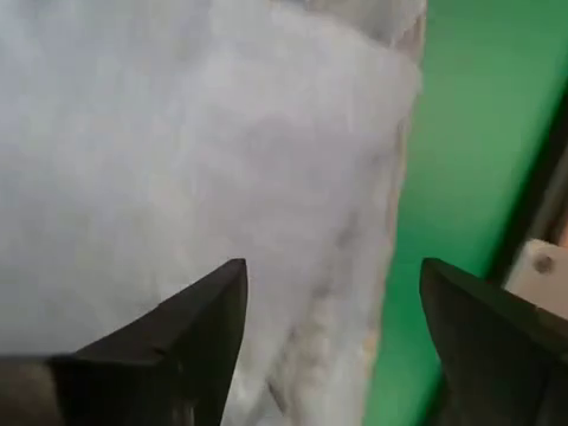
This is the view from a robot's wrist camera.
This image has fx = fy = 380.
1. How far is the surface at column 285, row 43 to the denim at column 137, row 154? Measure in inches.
3.3 in
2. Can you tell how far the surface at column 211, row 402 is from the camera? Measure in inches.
3.0 in
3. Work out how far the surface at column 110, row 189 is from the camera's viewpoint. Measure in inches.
7.2 in
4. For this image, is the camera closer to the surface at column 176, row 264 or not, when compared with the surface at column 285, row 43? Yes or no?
no
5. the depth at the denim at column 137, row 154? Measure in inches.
7.0 in
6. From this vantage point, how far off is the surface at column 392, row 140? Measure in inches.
7.2 in
